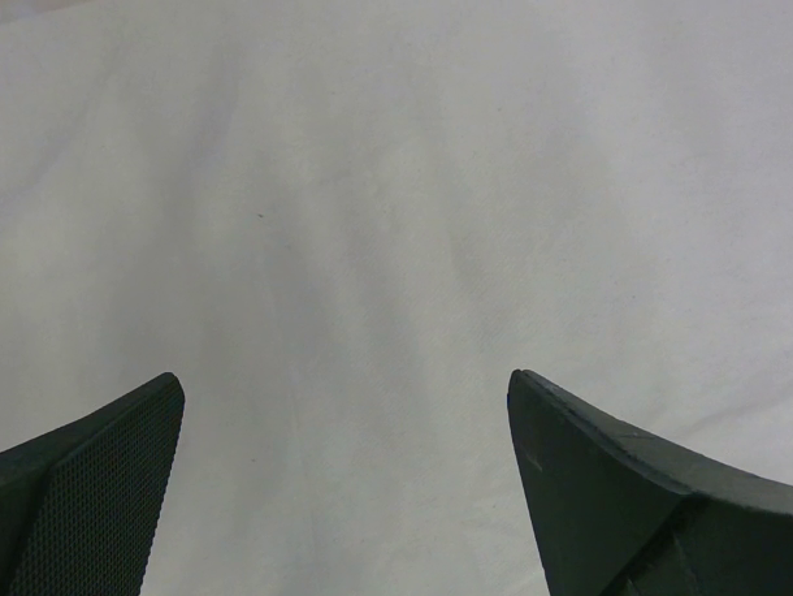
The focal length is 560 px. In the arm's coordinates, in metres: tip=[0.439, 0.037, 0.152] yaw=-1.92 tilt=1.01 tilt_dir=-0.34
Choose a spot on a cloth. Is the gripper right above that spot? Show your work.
Cloth: pixel (337, 207)
Where the gripper would land: (345, 388)
Gap right in the picture ≈ -0.005 m
Gap up in the picture ≈ 0.091 m
Picture right, in the arm's axes = (cos(yaw), sin(yaw)) = (cos(-1.92), sin(-1.92)) = (-0.342, -0.940)
Picture up, in the arm's axes = (-sin(yaw), cos(yaw)) = (0.940, -0.342)
Move = gap right × picture right + gap up × picture up = -0.005 × (-0.342, -0.940) + 0.091 × (0.940, -0.342) = (0.087, -0.026) m
Goal = tip + move = (0.439, 0.037) + (0.087, -0.026) = (0.526, 0.011) m
Distance to move = √(0.087² + (-0.026)²) = 0.091 m
Lined up (within 0.02 m)? 0.091 ≥ 0.02, so no
